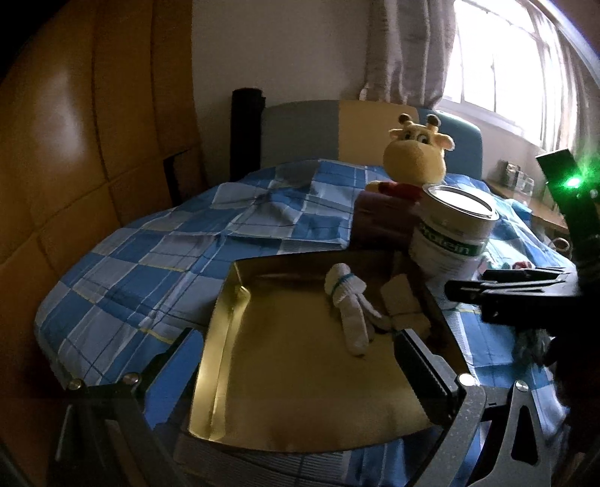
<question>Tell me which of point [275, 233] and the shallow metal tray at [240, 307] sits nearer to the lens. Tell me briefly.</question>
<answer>That would be the shallow metal tray at [240, 307].</answer>
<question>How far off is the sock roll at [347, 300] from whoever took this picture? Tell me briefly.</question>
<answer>Close to 29.0 cm.</answer>
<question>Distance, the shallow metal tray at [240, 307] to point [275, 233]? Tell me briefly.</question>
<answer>They're about 22.1 cm apart.</answer>
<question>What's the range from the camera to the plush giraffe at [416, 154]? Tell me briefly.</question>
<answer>Approximately 29.1 cm.</answer>
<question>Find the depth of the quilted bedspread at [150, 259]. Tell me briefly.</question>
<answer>I'd estimate 47.6 cm.</answer>
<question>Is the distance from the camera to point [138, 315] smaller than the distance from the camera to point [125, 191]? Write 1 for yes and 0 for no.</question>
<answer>1</answer>
